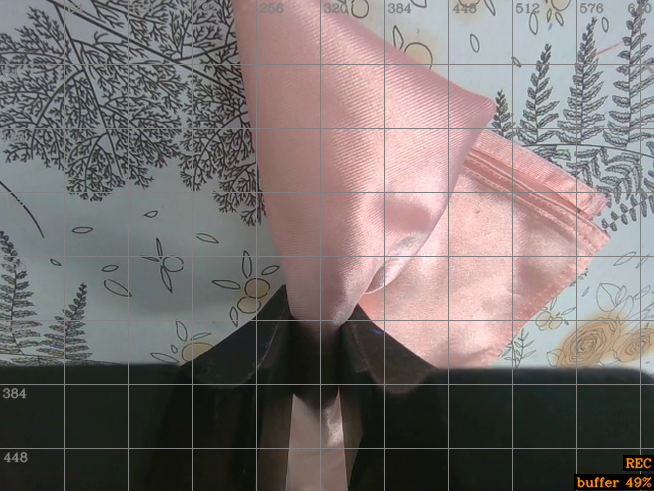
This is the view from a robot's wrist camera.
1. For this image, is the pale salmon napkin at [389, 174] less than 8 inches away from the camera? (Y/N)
Y
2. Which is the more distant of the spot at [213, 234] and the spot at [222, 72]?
the spot at [213, 234]
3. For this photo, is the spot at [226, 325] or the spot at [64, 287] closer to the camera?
the spot at [64, 287]
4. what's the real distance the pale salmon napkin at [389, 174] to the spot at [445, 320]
roughly 3.4 inches
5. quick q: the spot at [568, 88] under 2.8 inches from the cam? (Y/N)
N
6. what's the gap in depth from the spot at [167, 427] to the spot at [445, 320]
roughly 6.1 inches
